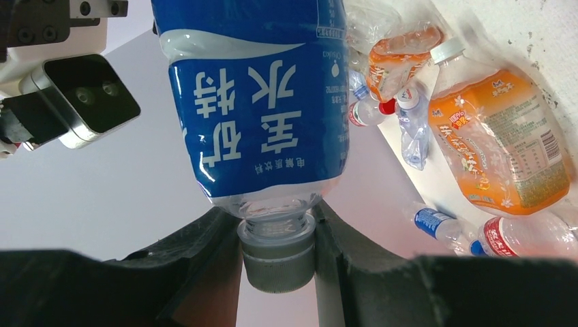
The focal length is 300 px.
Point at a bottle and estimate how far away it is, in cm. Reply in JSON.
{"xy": [255, 51], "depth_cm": 7.9}
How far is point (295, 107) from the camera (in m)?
0.085
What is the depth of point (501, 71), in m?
0.285
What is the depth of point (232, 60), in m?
0.078
